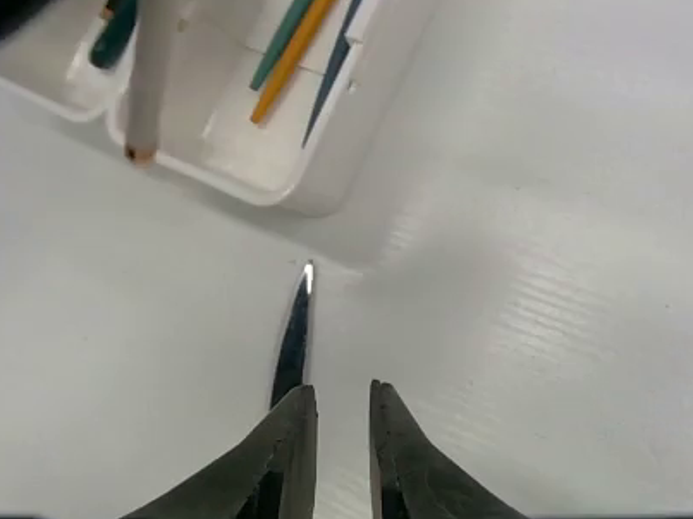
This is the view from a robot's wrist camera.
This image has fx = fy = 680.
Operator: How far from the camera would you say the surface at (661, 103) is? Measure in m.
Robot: Maybe 0.282 metres.
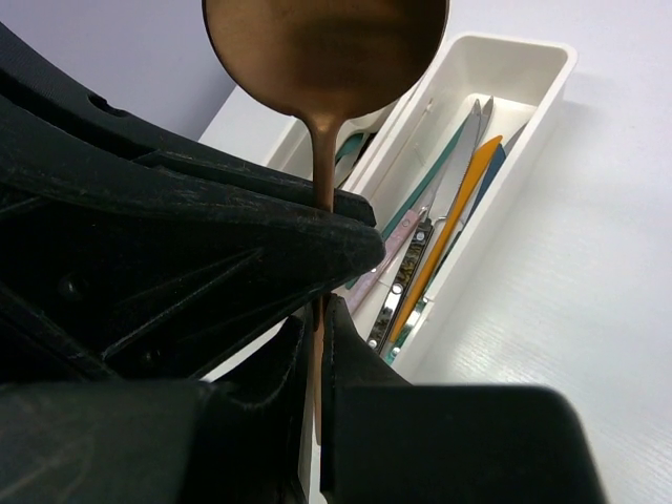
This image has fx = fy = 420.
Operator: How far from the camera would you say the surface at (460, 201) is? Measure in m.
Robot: Maybe 0.327 metres.
